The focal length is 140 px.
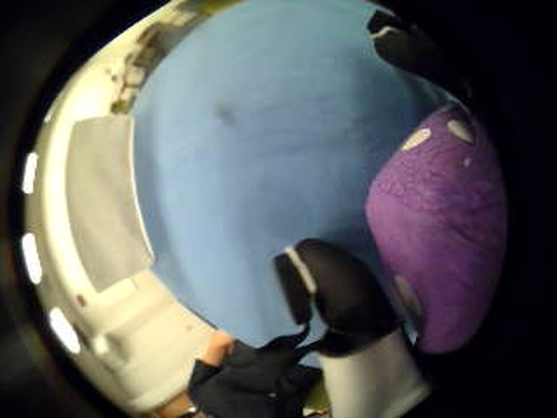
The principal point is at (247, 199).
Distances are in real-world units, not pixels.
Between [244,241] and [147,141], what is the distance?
7.62 inches

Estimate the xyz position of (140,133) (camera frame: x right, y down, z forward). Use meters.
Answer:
(-0.180, -0.113, 0.171)

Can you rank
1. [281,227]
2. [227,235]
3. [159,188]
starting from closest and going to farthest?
1. [281,227]
2. [227,235]
3. [159,188]

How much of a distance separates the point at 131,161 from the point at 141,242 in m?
0.16

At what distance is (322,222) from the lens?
60mm

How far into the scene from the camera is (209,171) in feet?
0.31

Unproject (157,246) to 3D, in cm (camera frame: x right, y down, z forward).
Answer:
(-16.2, 8.3, 20.6)

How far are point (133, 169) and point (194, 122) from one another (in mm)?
206

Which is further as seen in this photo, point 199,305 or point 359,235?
point 199,305

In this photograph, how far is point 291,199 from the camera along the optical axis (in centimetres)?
6.7

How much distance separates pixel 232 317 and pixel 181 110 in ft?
0.77

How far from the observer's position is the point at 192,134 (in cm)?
9.8

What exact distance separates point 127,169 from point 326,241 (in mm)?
303

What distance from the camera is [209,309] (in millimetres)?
159

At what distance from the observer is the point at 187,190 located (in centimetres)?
11.6

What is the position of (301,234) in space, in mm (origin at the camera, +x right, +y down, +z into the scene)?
(29, 18, 68)

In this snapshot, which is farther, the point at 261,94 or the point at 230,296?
the point at 230,296

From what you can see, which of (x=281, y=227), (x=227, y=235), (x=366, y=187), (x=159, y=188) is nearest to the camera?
(x=366, y=187)

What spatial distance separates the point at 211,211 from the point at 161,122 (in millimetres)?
125

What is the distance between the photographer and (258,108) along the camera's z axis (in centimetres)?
6.6

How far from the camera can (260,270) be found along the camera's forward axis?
8.9cm

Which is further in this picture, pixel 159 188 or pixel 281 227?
pixel 159 188

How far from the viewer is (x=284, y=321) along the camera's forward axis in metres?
0.09
